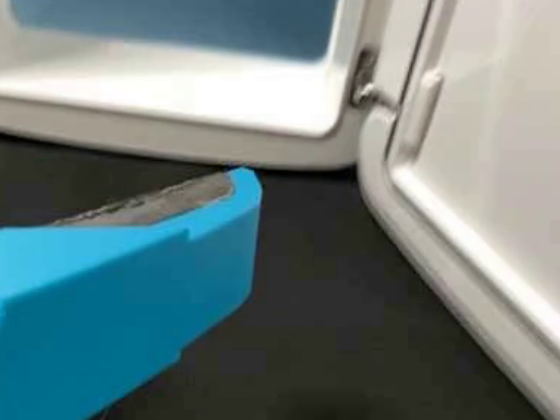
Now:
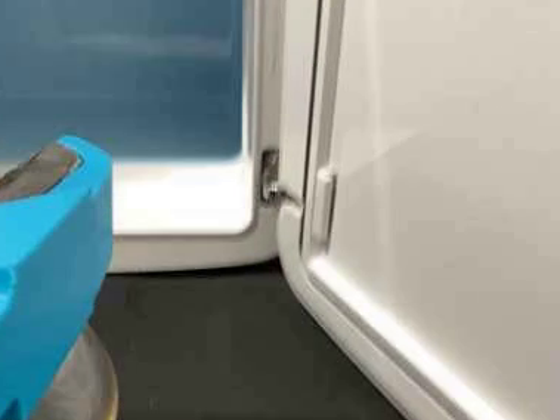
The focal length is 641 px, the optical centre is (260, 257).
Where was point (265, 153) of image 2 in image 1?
[363, 52]
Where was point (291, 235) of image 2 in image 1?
[377, 143]
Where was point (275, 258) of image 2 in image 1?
[353, 165]
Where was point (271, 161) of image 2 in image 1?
[366, 64]
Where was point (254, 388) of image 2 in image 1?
[322, 285]
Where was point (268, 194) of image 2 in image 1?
[358, 97]
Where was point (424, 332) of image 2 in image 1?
[511, 249]
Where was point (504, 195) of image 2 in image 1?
out of view
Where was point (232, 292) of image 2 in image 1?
[304, 193]
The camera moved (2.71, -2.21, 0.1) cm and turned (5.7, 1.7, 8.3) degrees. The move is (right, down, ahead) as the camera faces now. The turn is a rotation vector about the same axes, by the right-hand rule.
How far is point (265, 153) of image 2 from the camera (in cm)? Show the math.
Same point in image 1: (363, 52)
Lens distortion: small
Corrected for the turn = (363, 52) rotated by (-5.7, -1.7, -8.3) degrees = (316, 110)
Parallax in x = 316 - 265 = 51 px
Pixels from centre = 316 - 260 = 56 px
Depth = (focal length * move right - pixels from centre * move ahead) / parallax = (641 * 2.71 - 56 * 0.1) / 51 = (1737.11 - 5.6) / 51 = 1731.51 / 51 = 34.0 cm
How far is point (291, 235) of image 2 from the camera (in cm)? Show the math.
Same point in image 1: (377, 143)
Lens distortion: small
Corrected for the turn = (377, 143) rotated by (-5.7, -1.7, -8.3) degrees = (343, 194)
Parallax in x = 343 - 291 = 52 px
Pixels from centre = 343 - 260 = 83 px
Depth = (focal length * move right - pixels from centre * move ahead) / parallax = (641 * 2.71 - 83 * 0.1) / 52 = (1737.11 - 8.3) / 52 = 1728.81 / 52 = 33.2 cm
